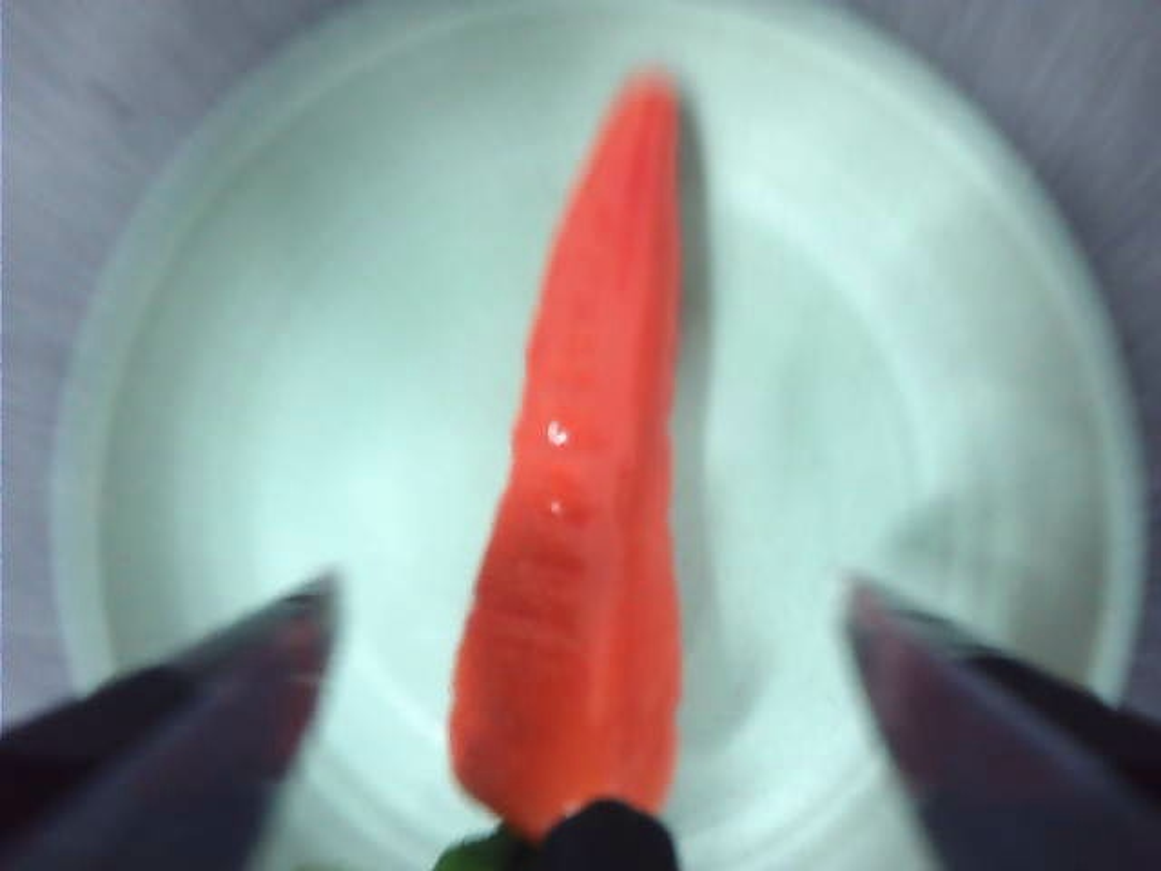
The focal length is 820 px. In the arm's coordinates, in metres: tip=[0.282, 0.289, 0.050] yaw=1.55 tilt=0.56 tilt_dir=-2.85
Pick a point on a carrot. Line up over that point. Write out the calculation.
Carrot: pixel (581, 510)
Going straight down, the gripper lands at: (594, 590)
Gap right in the image: about -0.002 m
Gap up in the image: about 0.013 m
Image right, in the arm's axes = (cos(yaw), sin(yaw)) = (cos(1.55), sin(1.55)) = (0.021, 1.000)
Image up, in the arm's axes = (-sin(yaw), cos(yaw)) = (-1.000, 0.021)
Move = gap right * image right + gap up * image up = -0.002 * (0.021, 1.000) + 0.013 * (-1.000, 0.021) = (-0.013, -0.002) m
New position = tip + move = (0.282, 0.289) + (-0.013, -0.002) = (0.269, 0.287) m
Length of the move = sqrt((-0.013)^2 + (-0.002)^2) = 0.013 m
Lined up before moving (within 0.02 m)? 0.013 < 0.02, so yes
